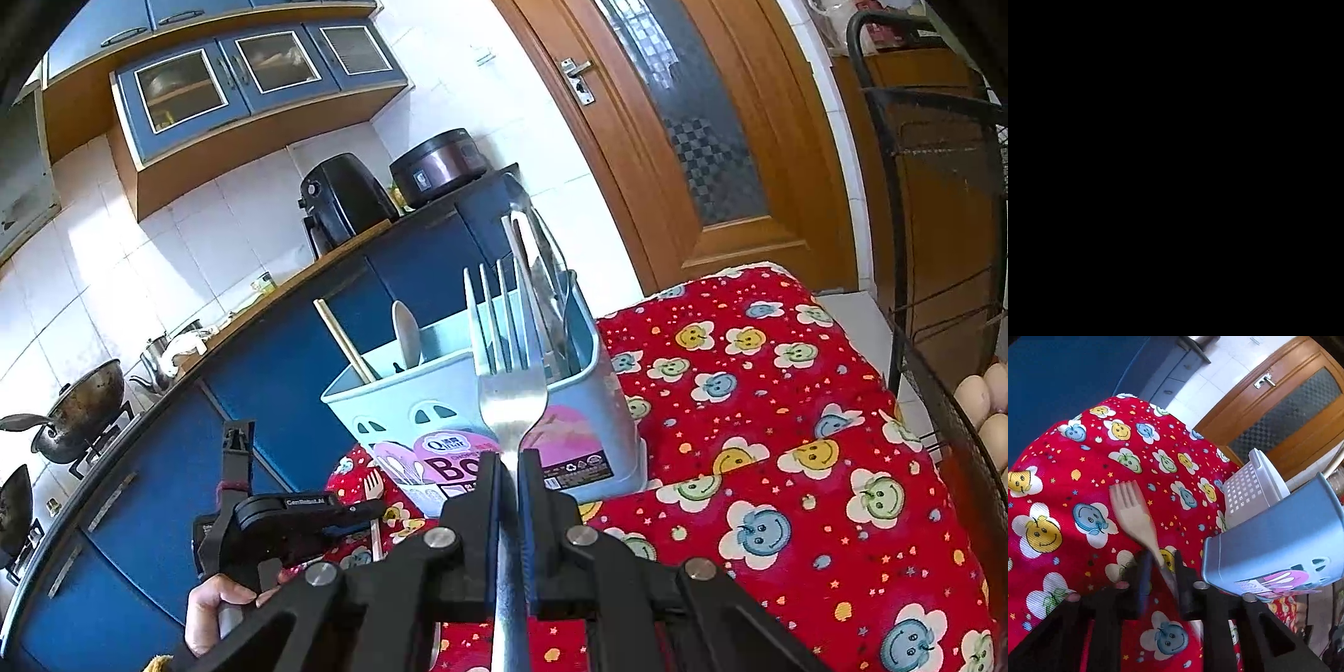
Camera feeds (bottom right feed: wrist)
I'm checking: the light blue utensil caddy at (1282, 542) further than 41 millimeters from the camera? Format: JSON
Answer:
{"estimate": true}
Would you say the white perforated insert at (1246, 488) or the red cloth at (1067, 481) is farther from the camera? Format: JSON
Answer:
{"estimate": "white perforated insert"}
Report the depth value at the wooden fork at (1135, 517). I need it in millimetres. A rough figure will do. Format: JSON
Answer:
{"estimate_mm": 121}
The point at (1240, 445) farther than the point at (1129, 544) by (millimetres)? A rough figure will do. Format: JSON
Answer:
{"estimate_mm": 1067}
